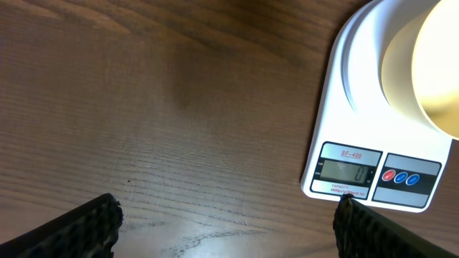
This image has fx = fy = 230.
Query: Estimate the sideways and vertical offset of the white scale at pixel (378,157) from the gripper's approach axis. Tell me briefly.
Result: Move the gripper 15.2cm right and 5.9cm down.
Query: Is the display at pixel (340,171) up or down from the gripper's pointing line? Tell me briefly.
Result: Move the gripper down.
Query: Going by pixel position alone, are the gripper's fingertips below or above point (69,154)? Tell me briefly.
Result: In the photo, the gripper's fingertips are below point (69,154).
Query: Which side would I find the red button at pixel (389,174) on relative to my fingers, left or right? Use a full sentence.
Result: The side of the gripper that the red button at pixel (389,174) is on is the right.
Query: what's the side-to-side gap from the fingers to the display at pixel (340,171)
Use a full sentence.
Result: In the left-right direction, the display at pixel (340,171) is displaced from the claw by 11.2cm right.
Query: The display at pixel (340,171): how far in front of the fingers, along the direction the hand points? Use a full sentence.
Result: Counting only the direction the gripper points, the display at pixel (340,171) is ahead of the jaw tips by 12.4cm.
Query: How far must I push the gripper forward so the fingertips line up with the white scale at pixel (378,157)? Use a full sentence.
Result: The along-axis distance from the fingertips to the white scale at pixel (378,157) works out to 13.2cm.
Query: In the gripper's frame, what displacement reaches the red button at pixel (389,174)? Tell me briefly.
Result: Move the gripper 16.9cm right, 7.9cm down and 12.9cm forward.
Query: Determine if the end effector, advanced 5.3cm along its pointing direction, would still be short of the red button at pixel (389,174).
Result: yes
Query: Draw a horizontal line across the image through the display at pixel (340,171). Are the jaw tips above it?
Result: No.
